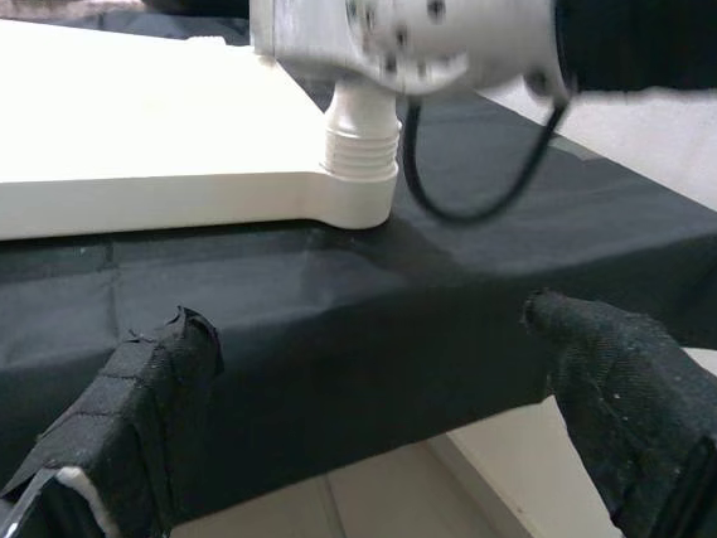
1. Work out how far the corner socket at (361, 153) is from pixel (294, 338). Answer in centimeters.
roughly 11.2 cm
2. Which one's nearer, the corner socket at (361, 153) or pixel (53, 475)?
pixel (53, 475)
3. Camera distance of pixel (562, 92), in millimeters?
roughly 160 mm
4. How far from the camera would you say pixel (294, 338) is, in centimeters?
roughly 24.2 cm
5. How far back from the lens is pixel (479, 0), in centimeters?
roughly 15.2 cm
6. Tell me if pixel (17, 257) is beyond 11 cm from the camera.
yes
